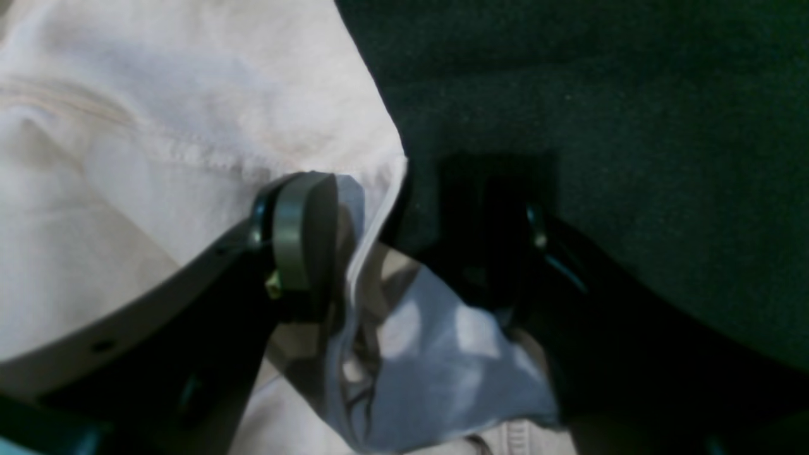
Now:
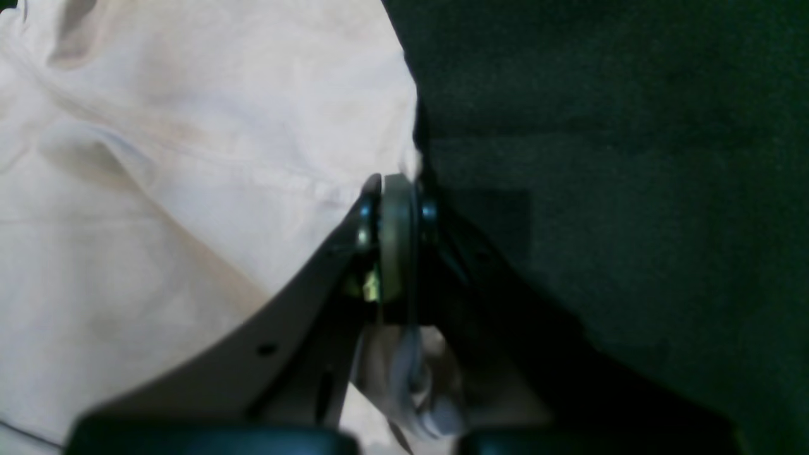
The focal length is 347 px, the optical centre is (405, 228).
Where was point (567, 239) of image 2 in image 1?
[561, 193]
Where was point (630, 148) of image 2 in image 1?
[634, 76]
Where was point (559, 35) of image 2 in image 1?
out of view
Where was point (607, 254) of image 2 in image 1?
[610, 209]
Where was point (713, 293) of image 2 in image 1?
[738, 246]
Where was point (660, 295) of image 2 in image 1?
[674, 252]
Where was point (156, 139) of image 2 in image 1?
[71, 110]
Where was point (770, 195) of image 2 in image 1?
[808, 123]
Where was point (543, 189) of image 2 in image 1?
[530, 135]
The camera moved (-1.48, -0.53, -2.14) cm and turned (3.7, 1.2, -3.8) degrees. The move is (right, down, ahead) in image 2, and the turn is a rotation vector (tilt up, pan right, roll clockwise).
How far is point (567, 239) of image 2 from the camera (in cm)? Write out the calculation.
In image 1: (561, 193)
Lens distortion: small
Corrected for the turn = (561, 193) rotated by (-3.7, -1.2, 3.8) degrees = (553, 226)
Disparity in x = 553 - 567 = -14 px
Pixels from centre = 553 - 405 = 148 px
Depth = (focal length × move right - pixels from centre × move ahead) / disparity = (347 × (-1.48) - 148 × (-2.14)) / (-14) = (-513.56 - (-316.72)) / (-14) = -196.84 / (-14) = 14.1 cm
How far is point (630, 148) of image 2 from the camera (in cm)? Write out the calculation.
In image 1: (634, 76)
Lens distortion: small
Corrected for the turn = (634, 76) rotated by (-3.7, -1.2, 3.8) degrees = (627, 118)
Disparity in y = 118 - 148 = -30 px
Pixels from centre = 118 - 228 = -110 px
Depth = (focal length × move down - pixels from centre × move ahead) / disparity = (347 × (-0.53) - (-110) × (-2.14)) / (-30) = (-183.91 - 235.4) / (-30) = -419.31 / (-30) = 14.0 cm
